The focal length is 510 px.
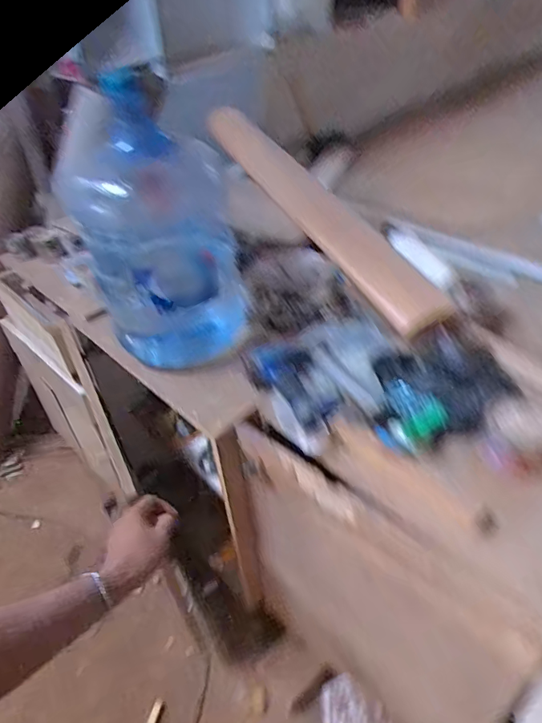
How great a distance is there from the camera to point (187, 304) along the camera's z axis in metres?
1.000

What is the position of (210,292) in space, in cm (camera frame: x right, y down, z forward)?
(-12.3, -14.1, 103.3)

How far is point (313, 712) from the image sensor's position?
4.283 feet

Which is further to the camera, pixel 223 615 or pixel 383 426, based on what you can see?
pixel 223 615

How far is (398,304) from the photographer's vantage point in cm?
143.4

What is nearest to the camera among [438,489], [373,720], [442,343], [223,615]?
[438,489]

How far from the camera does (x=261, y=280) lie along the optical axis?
106.9 cm

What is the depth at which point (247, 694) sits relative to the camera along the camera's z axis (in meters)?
1.354

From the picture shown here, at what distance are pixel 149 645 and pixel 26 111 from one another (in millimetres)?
1425

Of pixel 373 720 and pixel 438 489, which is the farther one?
pixel 373 720

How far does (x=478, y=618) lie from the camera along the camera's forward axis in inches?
27.90

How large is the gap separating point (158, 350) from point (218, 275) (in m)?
0.209

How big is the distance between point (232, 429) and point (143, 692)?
3.273 feet

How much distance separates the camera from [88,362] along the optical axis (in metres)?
1.301

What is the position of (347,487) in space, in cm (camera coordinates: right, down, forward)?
(12.1, 19.9, 80.2)

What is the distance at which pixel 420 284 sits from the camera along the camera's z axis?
1399 millimetres

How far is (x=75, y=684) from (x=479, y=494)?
1.302m

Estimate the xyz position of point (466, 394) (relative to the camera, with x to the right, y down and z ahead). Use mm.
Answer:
(327, 56, 855)

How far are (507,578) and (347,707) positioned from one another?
83.8cm

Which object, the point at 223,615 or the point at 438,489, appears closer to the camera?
the point at 438,489

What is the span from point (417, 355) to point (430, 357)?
0.93 inches

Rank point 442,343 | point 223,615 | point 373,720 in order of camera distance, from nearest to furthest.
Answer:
1. point 442,343
2. point 373,720
3. point 223,615

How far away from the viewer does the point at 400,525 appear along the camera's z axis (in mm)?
751
